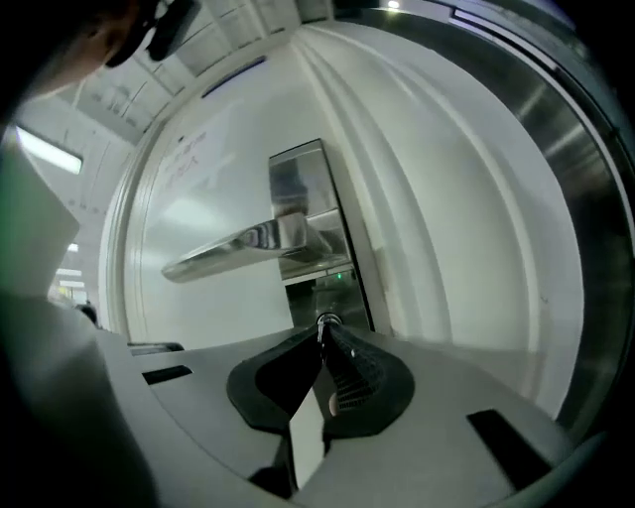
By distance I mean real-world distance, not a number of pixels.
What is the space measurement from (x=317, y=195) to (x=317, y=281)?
79 millimetres

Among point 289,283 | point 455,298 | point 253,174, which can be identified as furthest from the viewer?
point 253,174

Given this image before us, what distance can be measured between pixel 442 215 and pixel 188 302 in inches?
12.20

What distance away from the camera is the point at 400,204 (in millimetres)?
94

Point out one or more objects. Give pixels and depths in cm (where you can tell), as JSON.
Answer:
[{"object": "key", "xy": [323, 319]}, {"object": "door handle", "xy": [249, 243], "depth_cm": 7.6}]

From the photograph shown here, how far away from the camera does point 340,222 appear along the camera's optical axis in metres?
0.125

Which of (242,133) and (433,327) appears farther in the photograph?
(242,133)

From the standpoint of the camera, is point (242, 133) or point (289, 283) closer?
point (289, 283)

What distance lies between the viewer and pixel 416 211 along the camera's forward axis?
89 millimetres

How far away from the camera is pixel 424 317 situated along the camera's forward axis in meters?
0.082

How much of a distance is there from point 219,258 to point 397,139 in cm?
15.6

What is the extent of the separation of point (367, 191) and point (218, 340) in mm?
236

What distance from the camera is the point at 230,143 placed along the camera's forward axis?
0.655 ft

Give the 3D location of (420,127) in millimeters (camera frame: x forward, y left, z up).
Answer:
(86, -80, 101)

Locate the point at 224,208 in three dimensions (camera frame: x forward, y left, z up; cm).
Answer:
(17.7, 12.9, 5.9)

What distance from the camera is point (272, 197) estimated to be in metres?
0.154

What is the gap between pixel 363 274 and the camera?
0.410 ft

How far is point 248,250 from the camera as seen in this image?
7.8 centimetres
